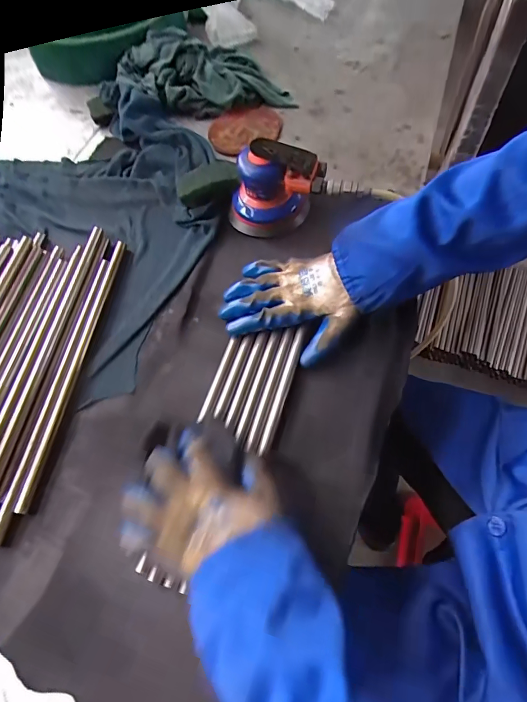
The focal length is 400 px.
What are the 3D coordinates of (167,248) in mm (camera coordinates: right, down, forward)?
(-132, -141, 553)

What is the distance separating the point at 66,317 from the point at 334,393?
1.132 ft

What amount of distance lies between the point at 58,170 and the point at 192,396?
46.9cm

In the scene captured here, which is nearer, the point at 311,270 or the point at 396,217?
the point at 396,217

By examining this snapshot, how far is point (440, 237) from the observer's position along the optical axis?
372 mm

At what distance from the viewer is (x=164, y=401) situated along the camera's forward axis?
44.7cm

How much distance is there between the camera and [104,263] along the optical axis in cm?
54.1

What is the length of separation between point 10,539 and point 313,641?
0.311 metres

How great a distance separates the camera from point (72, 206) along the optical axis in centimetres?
60.0

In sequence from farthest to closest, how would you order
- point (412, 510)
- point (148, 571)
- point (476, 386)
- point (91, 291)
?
point (476, 386) > point (412, 510) > point (91, 291) > point (148, 571)

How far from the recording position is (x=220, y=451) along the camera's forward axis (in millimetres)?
362

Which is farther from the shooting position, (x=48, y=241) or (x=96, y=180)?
(x=96, y=180)

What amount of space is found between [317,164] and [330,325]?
21.0cm

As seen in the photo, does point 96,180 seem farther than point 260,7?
No

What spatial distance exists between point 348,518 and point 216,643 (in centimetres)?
15.3

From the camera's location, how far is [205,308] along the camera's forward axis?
0.517 m

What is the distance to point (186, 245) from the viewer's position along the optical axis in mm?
549

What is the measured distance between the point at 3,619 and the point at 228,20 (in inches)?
38.44

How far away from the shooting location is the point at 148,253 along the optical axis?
557 mm

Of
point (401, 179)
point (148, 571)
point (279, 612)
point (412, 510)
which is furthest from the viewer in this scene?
point (412, 510)

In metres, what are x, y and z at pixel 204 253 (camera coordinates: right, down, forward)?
(-0.080, -0.132, 0.544)

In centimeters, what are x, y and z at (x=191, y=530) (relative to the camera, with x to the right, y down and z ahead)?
(-5.7, 14.2, 31.7)

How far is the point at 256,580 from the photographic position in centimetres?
27.7
